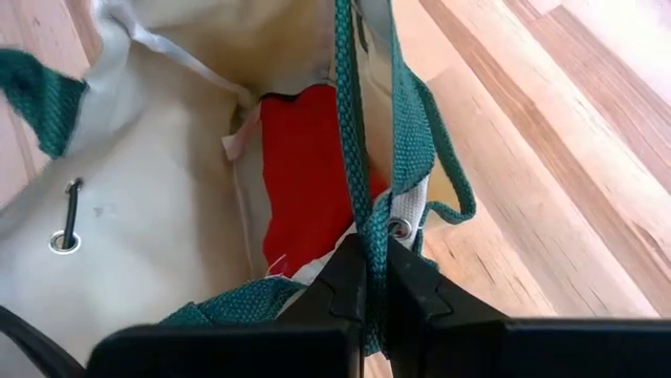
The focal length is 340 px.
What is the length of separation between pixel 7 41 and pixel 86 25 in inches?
3.91

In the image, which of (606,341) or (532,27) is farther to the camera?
(532,27)

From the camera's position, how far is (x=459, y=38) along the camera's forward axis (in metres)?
0.237

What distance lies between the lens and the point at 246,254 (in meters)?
0.235

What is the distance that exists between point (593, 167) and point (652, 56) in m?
0.077

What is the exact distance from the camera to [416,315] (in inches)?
2.47

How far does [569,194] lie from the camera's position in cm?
20.5

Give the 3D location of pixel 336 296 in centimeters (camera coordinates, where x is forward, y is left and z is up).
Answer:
(6.6, 0.1, -2.1)

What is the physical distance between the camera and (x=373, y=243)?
0.292ft

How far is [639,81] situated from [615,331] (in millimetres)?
242

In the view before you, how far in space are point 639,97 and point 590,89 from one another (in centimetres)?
2.6

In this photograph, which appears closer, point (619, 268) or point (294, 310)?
point (294, 310)

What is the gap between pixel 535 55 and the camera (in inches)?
8.79

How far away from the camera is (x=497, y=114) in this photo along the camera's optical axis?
0.223m

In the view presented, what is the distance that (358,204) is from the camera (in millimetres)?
95

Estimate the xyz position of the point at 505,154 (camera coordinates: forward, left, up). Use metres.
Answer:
(0.217, -0.104, 0.022)

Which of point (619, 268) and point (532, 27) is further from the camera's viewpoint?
point (532, 27)

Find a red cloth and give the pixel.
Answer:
(309, 169)
